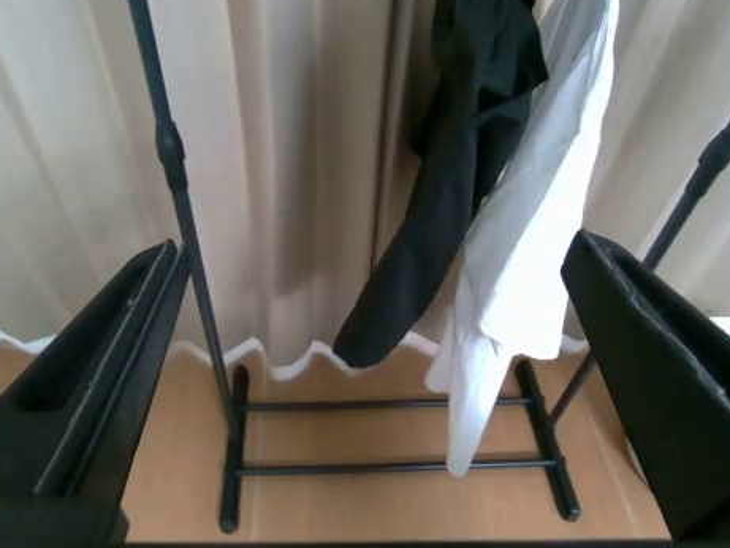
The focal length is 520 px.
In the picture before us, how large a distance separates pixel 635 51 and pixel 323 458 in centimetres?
100.0

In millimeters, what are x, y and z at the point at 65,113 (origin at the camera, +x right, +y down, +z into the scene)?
(-433, -233, 711)

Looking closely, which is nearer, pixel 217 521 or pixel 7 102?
pixel 7 102

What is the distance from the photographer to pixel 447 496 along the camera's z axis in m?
1.146

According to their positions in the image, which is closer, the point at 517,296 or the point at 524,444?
the point at 517,296

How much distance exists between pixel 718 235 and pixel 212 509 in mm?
1217

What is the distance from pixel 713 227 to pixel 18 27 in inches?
49.66

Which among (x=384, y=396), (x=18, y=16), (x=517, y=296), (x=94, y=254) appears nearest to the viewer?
(x=517, y=296)

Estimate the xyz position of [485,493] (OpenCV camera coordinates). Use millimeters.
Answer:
(268, 491, 1154)

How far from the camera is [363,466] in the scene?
116.9 centimetres

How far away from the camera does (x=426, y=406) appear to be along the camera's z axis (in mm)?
1297

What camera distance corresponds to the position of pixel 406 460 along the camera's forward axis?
1.191 metres

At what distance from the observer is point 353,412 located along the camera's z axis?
1277mm

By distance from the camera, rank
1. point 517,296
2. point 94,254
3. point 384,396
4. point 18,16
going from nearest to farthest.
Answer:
point 517,296 → point 18,16 → point 94,254 → point 384,396

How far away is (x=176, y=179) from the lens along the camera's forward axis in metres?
0.515

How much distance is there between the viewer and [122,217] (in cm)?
86.5

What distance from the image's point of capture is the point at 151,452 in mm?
1145

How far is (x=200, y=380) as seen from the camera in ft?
4.194

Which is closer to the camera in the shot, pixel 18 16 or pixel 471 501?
pixel 18 16

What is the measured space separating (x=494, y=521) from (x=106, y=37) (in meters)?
1.142

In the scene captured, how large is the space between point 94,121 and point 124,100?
0.063 m

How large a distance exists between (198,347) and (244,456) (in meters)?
0.293

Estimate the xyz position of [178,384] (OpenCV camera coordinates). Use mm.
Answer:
(-475, 278, 1268)
